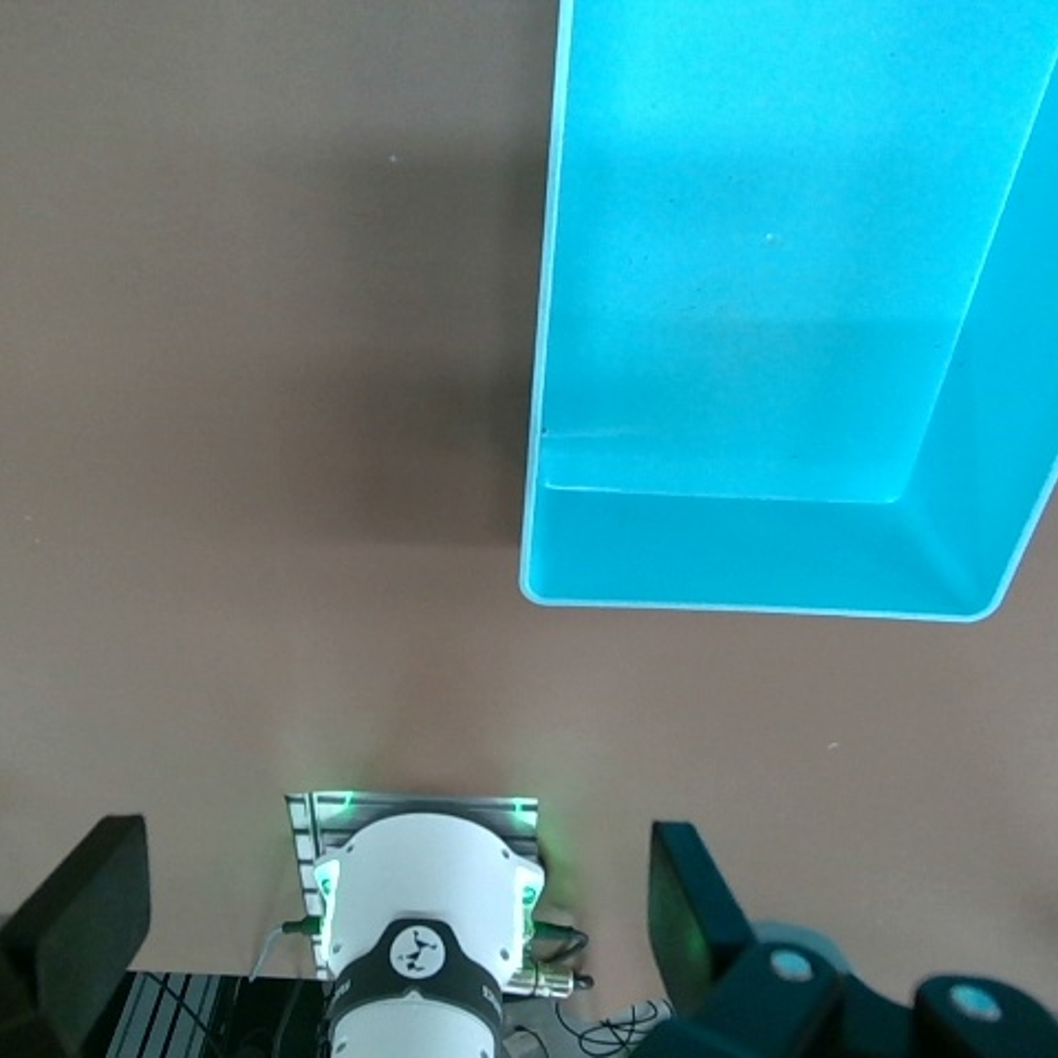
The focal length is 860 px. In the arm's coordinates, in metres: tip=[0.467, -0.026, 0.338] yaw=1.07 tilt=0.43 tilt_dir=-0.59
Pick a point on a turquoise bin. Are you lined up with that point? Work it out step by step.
Turquoise bin: at (851, 230)
Where the gripper would land: (461, 318)
Error right in the picture ≈ 0.195 m
Error up in the picture ≈ 0.048 m
Picture right, in the arm's axes = (cos(yaw), sin(yaw)) = (cos(1.07), sin(1.07)) = (0.480, 0.877)
Picture up, in the arm's axes = (-sin(yaw), cos(yaw)) = (-0.877, 0.480)
Move = error right × picture right + error up × picture up = 0.195 × (0.480, 0.877) + 0.048 × (-0.877, 0.480) = (0.052, 0.194) m
Target = tip + move = (0.467, -0.026) + (0.052, 0.194) = (0.519, 0.168) m
Length of the move = √(0.052² + 0.194²) = 0.201 m
Lined up (within 0.02 m)? 0.201 ≥ 0.02, so no
